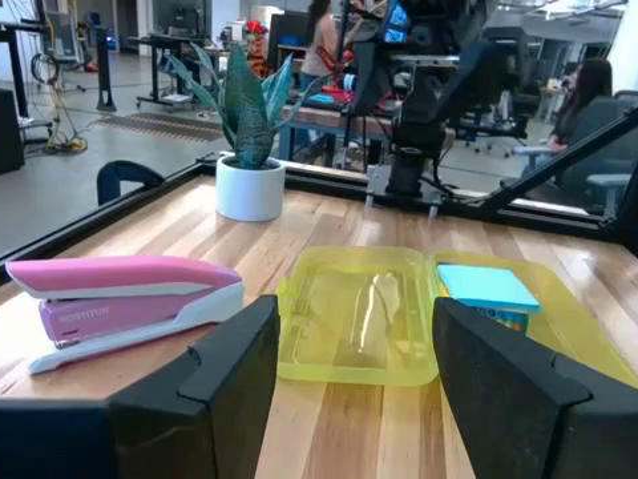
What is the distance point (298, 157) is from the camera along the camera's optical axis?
192.5cm

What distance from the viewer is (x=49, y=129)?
3.61 metres

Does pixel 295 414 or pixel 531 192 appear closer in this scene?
pixel 295 414

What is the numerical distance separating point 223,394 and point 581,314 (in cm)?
48.3

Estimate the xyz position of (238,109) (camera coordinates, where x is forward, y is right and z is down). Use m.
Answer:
(0.539, -0.100, -0.162)

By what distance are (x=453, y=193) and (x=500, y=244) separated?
145 millimetres

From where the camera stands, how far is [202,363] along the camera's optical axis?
69mm

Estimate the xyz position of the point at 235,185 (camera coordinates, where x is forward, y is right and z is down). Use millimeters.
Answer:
(588, -113, -73)

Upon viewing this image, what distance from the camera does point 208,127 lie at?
4.86 meters

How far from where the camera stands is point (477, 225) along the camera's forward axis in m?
0.69

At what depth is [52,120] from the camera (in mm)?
3763

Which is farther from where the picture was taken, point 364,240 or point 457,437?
point 364,240

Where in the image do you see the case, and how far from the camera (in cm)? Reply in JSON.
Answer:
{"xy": [354, 313], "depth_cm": 42.0}

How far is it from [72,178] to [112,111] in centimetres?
209.4

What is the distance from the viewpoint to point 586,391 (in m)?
0.06

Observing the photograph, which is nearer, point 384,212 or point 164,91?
point 384,212

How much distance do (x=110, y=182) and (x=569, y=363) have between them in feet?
2.24

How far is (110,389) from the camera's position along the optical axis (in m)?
0.30
